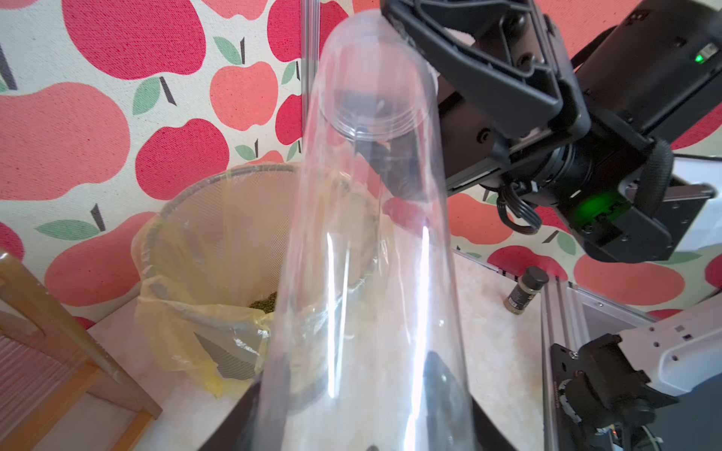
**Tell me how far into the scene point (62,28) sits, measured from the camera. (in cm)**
31.6 centimetres.

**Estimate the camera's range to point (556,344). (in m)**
0.497 metres.

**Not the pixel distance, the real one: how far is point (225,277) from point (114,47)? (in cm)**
34.9 centimetres.

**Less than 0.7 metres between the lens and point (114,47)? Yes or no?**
Yes.

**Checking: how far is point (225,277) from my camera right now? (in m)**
0.359 metres.

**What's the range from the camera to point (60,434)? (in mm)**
325 millimetres.

